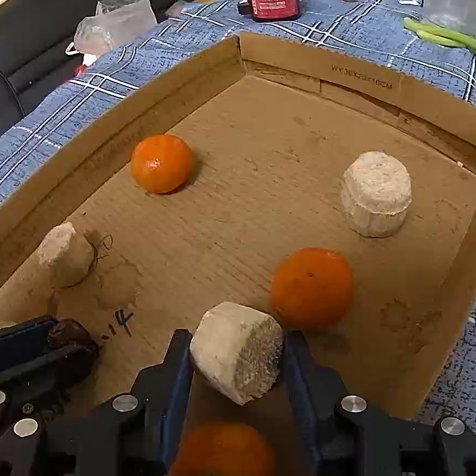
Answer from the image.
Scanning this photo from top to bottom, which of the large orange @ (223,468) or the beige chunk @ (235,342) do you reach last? The large orange.
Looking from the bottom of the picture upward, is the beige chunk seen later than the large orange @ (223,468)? Yes.
